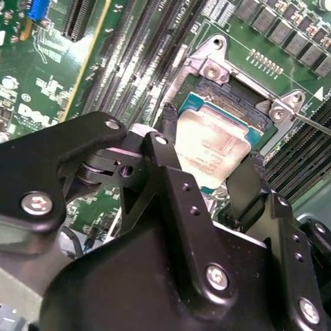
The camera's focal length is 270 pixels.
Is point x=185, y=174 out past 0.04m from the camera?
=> yep
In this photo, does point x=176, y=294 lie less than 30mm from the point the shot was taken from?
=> nope
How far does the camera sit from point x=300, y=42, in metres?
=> From where the picture was taken, point x=300, y=42 is about 0.130m away.
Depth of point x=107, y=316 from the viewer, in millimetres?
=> Along the camera's viewing axis, point x=107, y=316 is 52mm out.
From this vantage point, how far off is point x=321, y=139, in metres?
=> Point x=321, y=139 sits 0.165m from the camera.
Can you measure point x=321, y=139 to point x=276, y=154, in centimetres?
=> The real-world distance between point x=321, y=139 and point x=276, y=154 is approximately 2.9cm.
